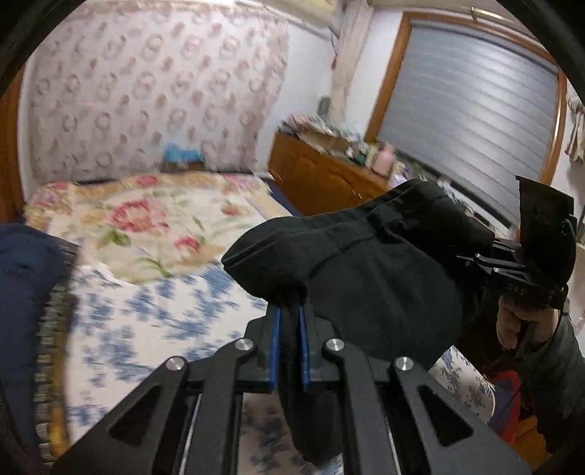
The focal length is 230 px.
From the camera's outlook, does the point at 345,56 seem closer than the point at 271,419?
No

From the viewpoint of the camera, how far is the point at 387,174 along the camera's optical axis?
1497 mm

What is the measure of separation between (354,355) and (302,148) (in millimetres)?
1892

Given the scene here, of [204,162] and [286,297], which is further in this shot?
[204,162]

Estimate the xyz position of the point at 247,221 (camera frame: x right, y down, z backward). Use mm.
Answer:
(-189, -90, -975)

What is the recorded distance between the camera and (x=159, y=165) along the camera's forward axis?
1.582 m

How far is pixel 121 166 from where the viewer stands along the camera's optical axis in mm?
1374

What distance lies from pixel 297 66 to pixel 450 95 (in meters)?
1.405

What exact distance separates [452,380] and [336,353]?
1.117ft

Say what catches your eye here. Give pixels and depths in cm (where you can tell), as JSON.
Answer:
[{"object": "pink-flowered quilt", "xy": [146, 219], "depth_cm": 77.6}, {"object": "small black fleece garment", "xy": [373, 278]}, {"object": "blue-flowered white cover", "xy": [153, 314], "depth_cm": 22.2}]

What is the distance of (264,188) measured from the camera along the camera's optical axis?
52.63 inches

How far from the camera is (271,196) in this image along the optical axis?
1281 millimetres

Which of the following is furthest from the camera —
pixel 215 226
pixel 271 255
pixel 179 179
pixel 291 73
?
pixel 291 73

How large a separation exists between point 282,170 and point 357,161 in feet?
2.414

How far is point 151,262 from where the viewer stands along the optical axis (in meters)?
0.612

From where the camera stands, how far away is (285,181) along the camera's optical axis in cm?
203.8

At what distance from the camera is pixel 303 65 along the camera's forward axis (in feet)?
5.494

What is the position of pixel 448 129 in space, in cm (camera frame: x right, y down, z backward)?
(115.6, -82.9, -119.0)
